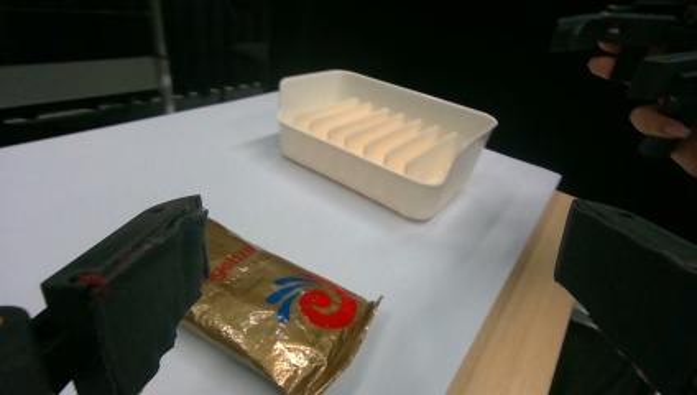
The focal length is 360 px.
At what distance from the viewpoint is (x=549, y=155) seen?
758 mm

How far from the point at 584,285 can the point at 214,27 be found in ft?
8.33

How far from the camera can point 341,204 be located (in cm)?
37.8

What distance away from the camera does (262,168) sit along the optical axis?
42.1 cm

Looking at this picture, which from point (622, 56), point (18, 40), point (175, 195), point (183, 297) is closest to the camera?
point (183, 297)

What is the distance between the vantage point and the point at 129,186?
353 millimetres

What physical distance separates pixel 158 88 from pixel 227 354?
1.78 metres

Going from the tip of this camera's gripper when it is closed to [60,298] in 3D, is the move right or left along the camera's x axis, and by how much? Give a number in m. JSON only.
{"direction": "left", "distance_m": 0.052}

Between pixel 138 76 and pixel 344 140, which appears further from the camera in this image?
pixel 138 76

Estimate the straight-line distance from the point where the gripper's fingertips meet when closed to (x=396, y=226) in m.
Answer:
0.25

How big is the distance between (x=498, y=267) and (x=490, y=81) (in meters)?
0.64

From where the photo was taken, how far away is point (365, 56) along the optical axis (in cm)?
114.8

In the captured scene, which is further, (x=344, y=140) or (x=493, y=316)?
(x=344, y=140)

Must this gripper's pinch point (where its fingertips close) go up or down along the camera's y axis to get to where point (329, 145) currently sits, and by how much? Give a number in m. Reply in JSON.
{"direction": "up", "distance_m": 0.062}

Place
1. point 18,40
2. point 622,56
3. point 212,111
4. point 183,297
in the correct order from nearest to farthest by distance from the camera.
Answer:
point 183,297
point 622,56
point 212,111
point 18,40

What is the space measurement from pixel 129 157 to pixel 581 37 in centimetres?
45.3

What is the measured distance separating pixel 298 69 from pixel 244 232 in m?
1.25

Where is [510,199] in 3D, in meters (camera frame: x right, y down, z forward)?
(0.202, 0.004, 0.438)

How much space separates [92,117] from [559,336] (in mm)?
2208

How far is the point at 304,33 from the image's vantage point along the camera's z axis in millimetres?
1361

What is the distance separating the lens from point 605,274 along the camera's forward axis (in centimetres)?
6.9

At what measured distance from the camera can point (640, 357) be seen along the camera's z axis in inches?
2.39

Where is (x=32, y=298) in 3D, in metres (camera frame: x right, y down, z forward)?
(-0.206, 0.067, 0.232)

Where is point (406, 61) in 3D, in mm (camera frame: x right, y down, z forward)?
(174, -391, 1028)

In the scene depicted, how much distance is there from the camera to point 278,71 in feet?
5.07

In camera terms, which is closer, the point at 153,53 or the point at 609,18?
the point at 609,18

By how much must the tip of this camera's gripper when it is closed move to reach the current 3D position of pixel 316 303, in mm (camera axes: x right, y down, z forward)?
(-31, 63, 120)
